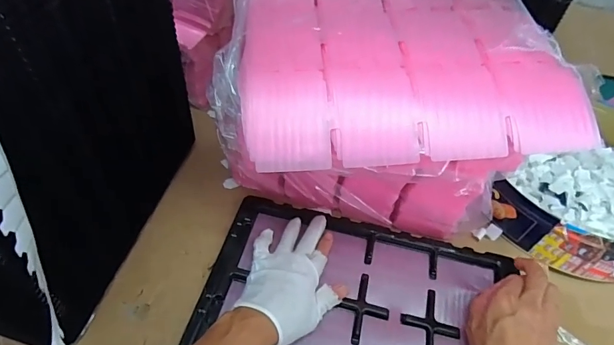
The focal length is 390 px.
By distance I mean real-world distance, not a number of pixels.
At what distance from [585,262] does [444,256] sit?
17.0cm

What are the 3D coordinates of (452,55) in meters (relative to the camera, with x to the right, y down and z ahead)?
(0.149, -0.119, 0.412)

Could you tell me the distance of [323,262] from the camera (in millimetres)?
485

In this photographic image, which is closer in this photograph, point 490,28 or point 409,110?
point 409,110

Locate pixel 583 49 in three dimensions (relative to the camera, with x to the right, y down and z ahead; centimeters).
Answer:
(60.7, -27.0, 89.7)

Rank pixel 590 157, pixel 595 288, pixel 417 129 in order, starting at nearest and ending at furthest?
pixel 417 129 < pixel 595 288 < pixel 590 157

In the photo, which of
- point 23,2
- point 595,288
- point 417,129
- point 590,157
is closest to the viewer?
point 23,2

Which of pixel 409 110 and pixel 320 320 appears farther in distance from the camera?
pixel 320 320

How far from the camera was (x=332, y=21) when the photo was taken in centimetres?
43.8

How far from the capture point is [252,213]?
21.74 inches

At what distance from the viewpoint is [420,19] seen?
449mm

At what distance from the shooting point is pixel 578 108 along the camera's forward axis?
14.88 inches

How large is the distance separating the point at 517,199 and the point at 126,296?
0.498m

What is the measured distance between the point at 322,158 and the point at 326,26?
0.522 feet

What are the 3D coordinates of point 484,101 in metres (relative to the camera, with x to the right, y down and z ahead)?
(0.167, -0.067, 0.381)

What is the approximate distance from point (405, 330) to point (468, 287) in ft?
0.343

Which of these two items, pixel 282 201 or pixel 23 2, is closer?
pixel 23 2

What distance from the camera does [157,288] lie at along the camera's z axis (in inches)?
18.40

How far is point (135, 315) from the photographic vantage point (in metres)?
0.442

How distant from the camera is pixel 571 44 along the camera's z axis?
0.905 meters

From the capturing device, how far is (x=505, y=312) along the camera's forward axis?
1.339 feet

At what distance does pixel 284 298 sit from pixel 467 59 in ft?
1.018

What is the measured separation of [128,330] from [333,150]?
1.002 feet
